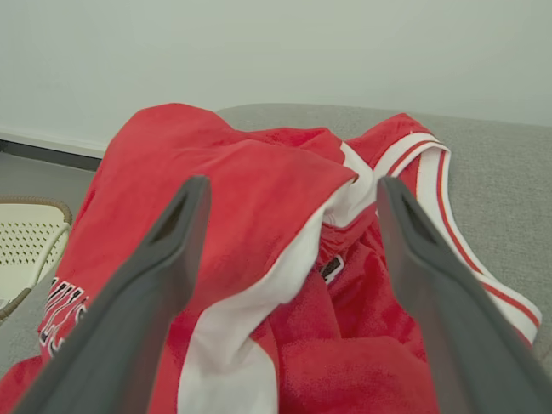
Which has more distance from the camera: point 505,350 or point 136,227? point 136,227
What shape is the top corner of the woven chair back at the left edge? Rounded
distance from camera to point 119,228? 17.1 cm
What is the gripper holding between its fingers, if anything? Nothing, it's open
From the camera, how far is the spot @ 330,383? 15.0 cm
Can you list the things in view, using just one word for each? Clothing, couch, chair, wall, floor, gripper
